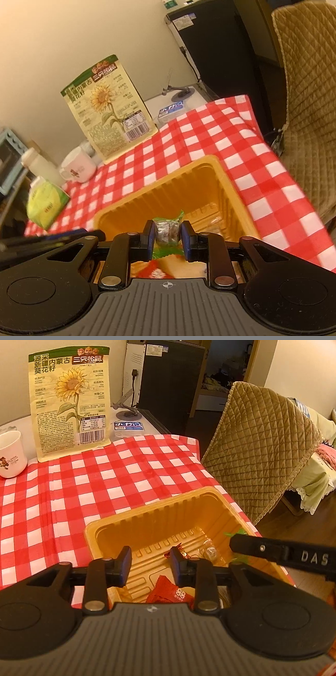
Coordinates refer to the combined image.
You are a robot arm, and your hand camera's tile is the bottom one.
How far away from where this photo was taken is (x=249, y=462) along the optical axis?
742 mm

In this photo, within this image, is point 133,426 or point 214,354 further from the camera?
point 214,354

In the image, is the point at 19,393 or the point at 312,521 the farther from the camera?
the point at 312,521

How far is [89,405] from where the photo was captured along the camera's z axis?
1.237 feet

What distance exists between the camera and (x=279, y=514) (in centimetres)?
159.4

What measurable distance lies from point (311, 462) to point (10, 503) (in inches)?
75.01

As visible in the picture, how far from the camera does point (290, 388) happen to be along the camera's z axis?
1.441m

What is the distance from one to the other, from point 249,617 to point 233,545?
0.459 ft

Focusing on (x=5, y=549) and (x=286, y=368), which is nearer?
(x=5, y=549)

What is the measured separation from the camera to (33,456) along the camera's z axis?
14.90 inches

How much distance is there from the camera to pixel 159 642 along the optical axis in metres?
0.045

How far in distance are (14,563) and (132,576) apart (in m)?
0.189

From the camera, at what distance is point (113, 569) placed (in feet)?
0.310

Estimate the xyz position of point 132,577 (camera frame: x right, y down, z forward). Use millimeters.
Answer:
(-49, 99, 258)

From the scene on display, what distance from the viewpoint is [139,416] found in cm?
60.0

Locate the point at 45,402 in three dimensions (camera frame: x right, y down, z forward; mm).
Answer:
(-265, -233, 313)

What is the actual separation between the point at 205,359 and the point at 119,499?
2.529m
